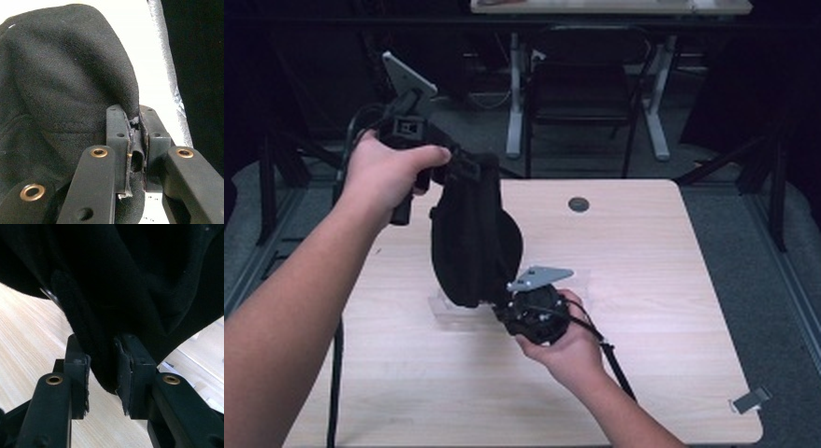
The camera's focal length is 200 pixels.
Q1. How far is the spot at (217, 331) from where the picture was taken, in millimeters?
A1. 218

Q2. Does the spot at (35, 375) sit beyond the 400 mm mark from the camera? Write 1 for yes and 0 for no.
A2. 0

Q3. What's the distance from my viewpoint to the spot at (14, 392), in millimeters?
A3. 214

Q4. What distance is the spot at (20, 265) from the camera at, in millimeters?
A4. 73

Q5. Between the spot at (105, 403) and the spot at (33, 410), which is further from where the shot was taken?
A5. spot at (105, 403)

